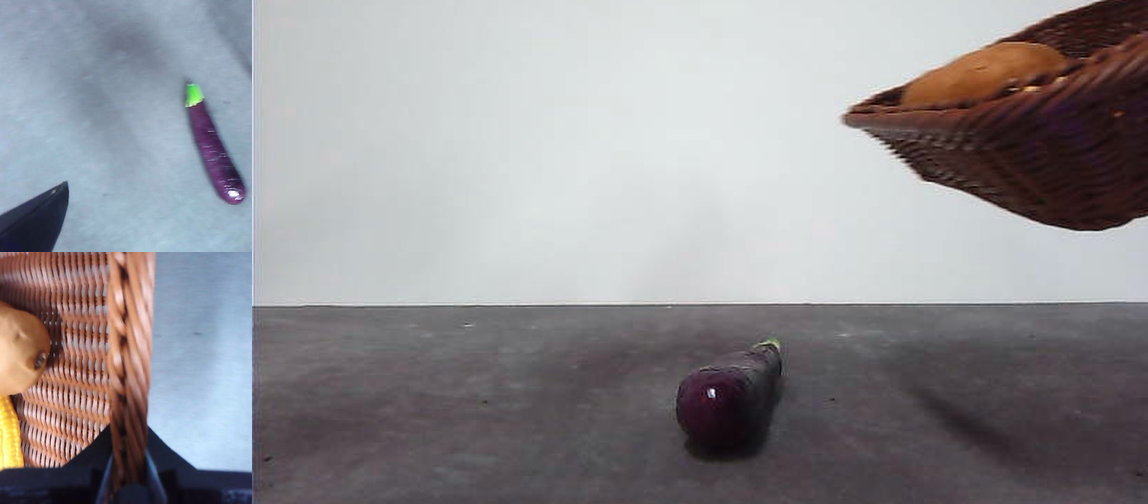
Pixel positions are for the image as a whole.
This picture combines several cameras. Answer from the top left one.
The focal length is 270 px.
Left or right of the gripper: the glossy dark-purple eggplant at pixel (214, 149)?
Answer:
right
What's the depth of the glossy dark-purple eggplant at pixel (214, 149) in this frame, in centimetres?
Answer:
around 36.6 cm
